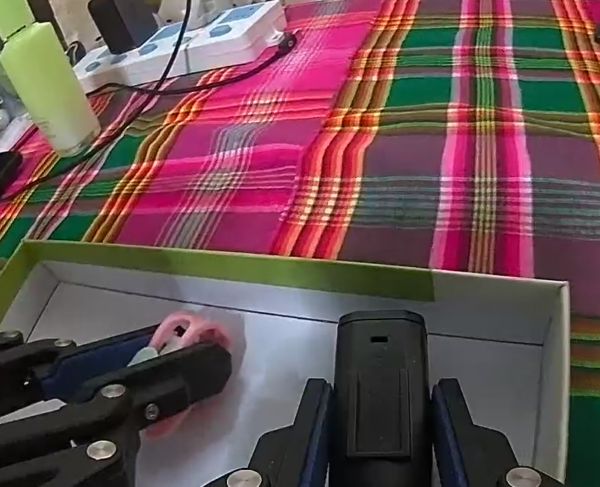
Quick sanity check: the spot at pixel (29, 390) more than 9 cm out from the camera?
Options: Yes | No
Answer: Yes
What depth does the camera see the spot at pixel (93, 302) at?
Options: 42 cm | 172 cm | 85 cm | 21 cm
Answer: 21 cm
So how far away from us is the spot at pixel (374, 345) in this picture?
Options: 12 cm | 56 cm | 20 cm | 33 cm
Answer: 12 cm
